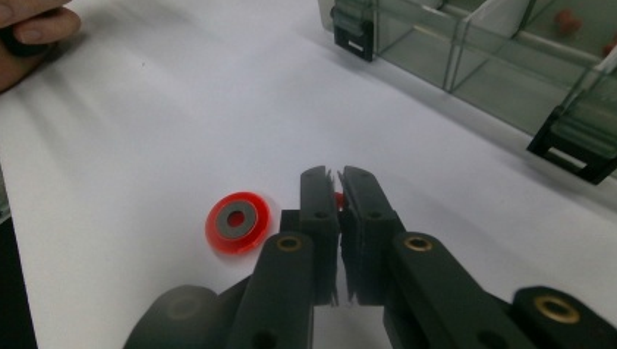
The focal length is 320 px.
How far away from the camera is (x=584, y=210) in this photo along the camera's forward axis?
4.81 inches

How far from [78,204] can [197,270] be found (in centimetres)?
8.7

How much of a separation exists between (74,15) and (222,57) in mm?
133

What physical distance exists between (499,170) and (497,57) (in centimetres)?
4.6

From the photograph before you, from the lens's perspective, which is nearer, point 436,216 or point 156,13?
point 436,216

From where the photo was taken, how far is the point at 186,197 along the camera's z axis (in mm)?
159

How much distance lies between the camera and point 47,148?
0.654ft

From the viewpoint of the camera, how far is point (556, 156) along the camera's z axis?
0.129 metres

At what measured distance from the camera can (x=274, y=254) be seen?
66 millimetres

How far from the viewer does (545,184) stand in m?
0.130

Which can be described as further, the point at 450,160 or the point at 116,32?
the point at 116,32

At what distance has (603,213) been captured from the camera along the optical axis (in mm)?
120

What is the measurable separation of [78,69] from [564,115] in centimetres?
30.3

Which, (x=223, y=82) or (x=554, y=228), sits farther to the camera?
(x=223, y=82)

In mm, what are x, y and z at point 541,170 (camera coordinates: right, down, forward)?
(98, -2, 133)

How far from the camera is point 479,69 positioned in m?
0.136

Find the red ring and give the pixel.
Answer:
(239, 220)

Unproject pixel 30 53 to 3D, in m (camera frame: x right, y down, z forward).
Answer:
(-0.210, -0.091, 0.238)

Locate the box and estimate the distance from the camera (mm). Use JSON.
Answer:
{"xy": [510, 65], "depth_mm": 122}
